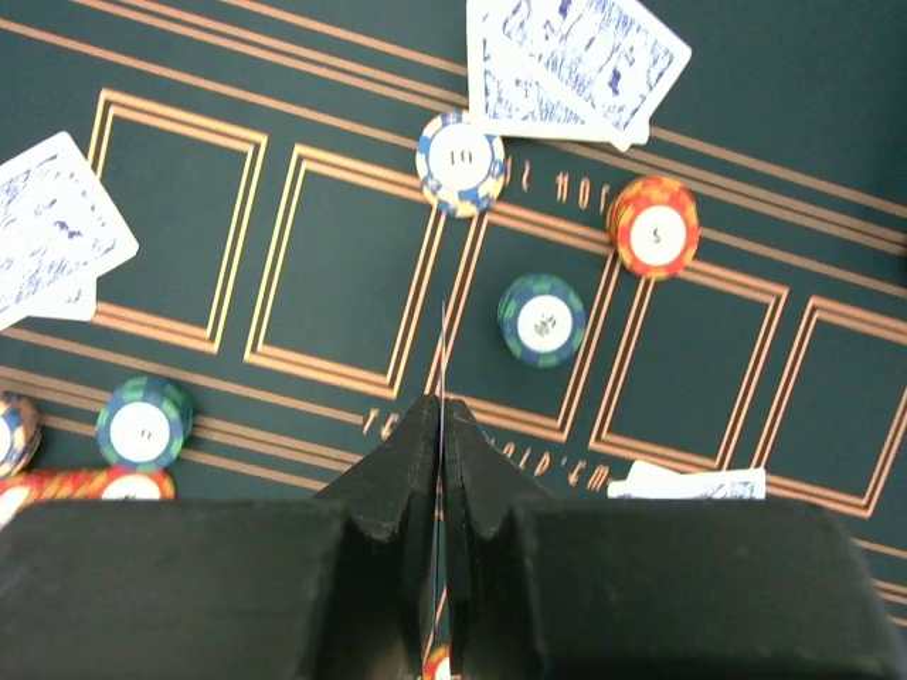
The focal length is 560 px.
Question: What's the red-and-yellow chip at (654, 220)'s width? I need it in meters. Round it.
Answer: 0.04 meters

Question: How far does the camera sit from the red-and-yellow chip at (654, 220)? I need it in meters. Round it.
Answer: 0.26 meters

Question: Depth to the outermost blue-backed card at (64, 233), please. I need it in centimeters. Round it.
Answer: 27 centimeters

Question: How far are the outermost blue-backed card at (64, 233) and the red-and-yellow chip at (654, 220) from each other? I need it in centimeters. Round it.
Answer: 28 centimeters

